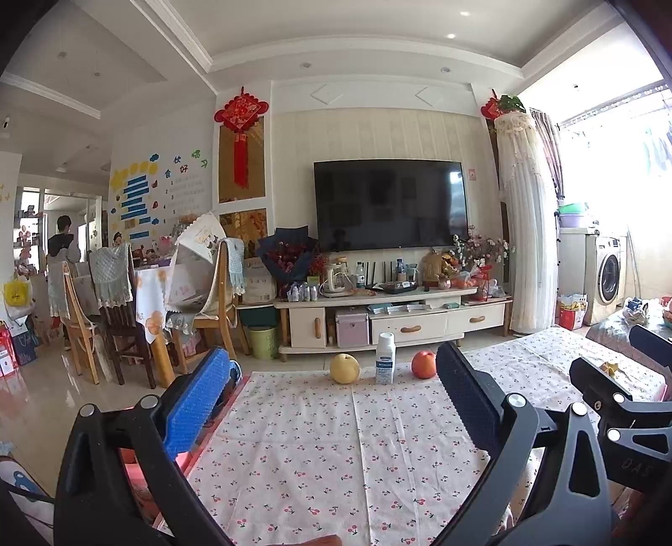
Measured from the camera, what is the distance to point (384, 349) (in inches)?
24.77

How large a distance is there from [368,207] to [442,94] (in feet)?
4.561

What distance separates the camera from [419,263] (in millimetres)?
1993

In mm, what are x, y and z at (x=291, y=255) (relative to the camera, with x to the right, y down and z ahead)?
(-284, -130, 1797)

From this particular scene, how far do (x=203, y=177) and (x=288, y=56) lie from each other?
4.195 feet

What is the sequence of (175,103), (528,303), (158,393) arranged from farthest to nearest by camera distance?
(175,103), (528,303), (158,393)

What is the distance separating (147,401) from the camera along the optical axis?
0.062 m

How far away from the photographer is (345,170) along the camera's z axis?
1.872 metres

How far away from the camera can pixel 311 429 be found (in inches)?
18.45

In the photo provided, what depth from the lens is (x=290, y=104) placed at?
73.63 inches

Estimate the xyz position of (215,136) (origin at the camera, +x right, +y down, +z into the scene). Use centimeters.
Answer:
(-104.1, -123.5, 189.7)

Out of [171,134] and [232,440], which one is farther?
[171,134]

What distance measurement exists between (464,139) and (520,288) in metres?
1.379

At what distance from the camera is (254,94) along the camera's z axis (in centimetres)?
183.1

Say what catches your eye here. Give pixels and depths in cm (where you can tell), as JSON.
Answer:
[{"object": "table", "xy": [294, 441], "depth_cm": 43.0}, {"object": "peel scrap", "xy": [609, 368]}, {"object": "bucket", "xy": [135, 462]}]

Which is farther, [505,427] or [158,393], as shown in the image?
[158,393]

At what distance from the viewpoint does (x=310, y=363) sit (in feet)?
5.769

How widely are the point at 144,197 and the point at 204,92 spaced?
1192 millimetres
